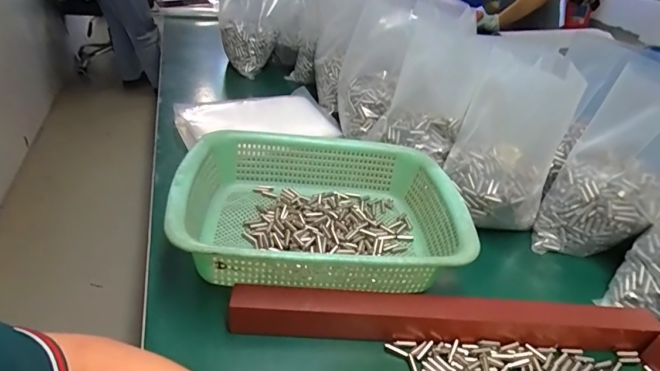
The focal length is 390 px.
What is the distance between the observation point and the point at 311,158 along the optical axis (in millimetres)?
510

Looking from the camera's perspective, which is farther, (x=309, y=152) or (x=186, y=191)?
(x=309, y=152)

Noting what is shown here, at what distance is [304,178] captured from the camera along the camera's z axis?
522 mm

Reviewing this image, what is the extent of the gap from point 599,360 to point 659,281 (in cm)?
11.1

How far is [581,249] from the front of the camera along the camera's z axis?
19.14 inches

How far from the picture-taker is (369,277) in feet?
1.212

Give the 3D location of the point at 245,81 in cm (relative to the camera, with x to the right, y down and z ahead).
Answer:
(-18.3, -22.7, 85.5)

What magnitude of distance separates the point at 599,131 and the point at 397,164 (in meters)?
0.245

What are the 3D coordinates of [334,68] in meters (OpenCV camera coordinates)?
(0.008, -0.216, 0.728)

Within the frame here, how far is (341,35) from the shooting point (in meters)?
0.716

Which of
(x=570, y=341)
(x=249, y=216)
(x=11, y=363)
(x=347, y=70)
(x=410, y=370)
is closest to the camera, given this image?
(x=11, y=363)

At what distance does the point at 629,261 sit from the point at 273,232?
396 millimetres

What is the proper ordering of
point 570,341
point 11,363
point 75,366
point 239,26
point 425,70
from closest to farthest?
1. point 11,363
2. point 75,366
3. point 570,341
4. point 425,70
5. point 239,26

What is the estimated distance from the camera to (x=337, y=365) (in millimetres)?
344

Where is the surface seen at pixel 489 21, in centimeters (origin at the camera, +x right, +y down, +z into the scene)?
(53.8, -55.4, 133.1)

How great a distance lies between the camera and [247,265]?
1.138 feet

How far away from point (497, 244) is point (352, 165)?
0.737ft

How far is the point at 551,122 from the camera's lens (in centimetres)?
45.4

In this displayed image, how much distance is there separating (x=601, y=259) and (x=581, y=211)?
0.255ft

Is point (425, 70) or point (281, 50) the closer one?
point (425, 70)

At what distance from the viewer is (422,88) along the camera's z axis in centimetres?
53.1

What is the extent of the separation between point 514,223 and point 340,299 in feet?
0.903

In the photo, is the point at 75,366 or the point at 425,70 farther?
the point at 425,70
